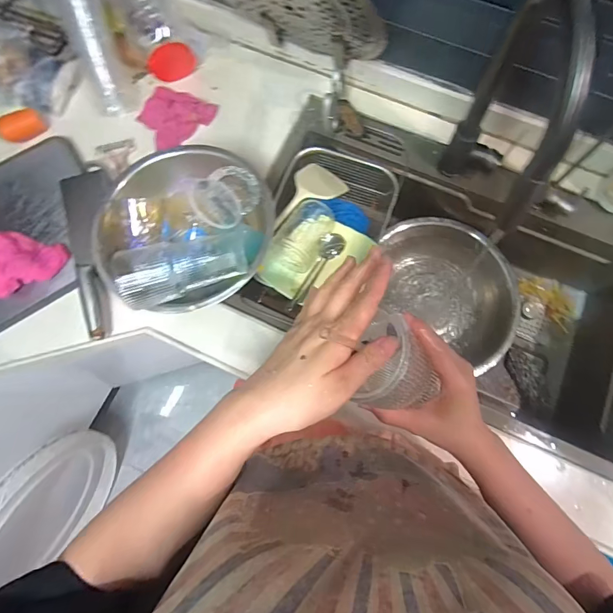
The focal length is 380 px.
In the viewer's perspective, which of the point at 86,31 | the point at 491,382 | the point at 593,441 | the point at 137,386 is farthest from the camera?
the point at 137,386

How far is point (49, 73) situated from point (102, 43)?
0.137 metres

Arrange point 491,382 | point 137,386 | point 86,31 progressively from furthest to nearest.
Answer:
point 137,386
point 491,382
point 86,31

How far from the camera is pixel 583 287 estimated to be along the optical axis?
32.10 inches

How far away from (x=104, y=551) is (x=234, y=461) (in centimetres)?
11.0

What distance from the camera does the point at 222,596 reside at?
8.98 inches

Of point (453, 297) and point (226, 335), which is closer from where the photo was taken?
point (226, 335)

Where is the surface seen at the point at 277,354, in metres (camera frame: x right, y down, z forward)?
(-0.022, 0.038, 0.324)

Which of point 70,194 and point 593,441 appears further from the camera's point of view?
point 70,194

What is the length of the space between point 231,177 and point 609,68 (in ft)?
1.957

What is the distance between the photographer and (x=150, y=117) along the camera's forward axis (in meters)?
0.744

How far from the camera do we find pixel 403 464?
0.381 metres

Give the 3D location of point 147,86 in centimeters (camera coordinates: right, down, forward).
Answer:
(-32.3, -45.6, 76.9)

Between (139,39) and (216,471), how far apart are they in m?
0.818

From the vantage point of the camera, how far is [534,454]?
590mm

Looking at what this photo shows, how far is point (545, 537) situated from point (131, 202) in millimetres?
680

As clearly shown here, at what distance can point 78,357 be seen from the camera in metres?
1.253

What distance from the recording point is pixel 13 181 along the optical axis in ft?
2.461

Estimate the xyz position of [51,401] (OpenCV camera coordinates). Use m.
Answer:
(-0.729, 0.263, 1.211)

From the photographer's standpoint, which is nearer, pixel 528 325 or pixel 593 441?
pixel 593 441

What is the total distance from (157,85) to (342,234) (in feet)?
1.616

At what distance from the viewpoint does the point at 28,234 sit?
708 mm

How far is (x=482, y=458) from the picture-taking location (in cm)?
36.6
